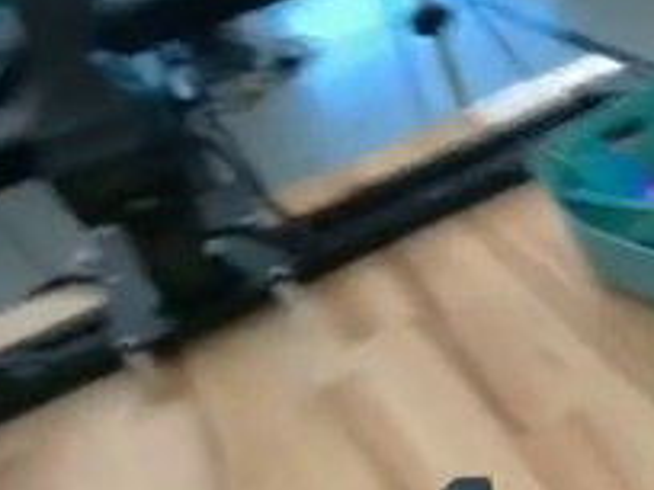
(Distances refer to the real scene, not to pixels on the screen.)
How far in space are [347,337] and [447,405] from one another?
4.54 inches

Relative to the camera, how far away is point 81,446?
2.142 feet

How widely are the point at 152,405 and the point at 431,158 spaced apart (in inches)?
11.10

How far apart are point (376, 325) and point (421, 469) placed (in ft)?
0.502

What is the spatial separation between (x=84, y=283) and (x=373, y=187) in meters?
0.243

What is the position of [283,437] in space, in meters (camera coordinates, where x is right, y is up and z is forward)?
(-0.022, -0.107, 0.584)

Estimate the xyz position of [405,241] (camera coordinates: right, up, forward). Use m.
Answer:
(0.058, 0.002, 0.741)

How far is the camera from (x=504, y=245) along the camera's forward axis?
2.245ft

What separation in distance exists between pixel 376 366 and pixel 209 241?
17.6 centimetres

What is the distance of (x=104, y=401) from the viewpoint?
2.268 feet

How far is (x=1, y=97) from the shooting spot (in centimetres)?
120.8

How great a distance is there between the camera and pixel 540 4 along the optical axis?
390.3 cm

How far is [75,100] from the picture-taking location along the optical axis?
665 mm

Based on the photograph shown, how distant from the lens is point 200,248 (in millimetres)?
715

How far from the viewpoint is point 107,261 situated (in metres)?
0.822

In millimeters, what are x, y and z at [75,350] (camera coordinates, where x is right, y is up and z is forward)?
(-161, -71, 719)

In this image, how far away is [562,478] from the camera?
46.9 cm
